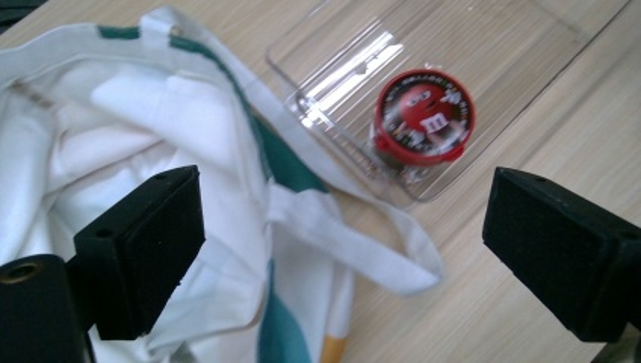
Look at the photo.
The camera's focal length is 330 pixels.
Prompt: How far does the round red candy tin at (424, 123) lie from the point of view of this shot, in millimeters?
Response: about 210 mm

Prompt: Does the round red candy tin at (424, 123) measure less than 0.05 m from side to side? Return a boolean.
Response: false

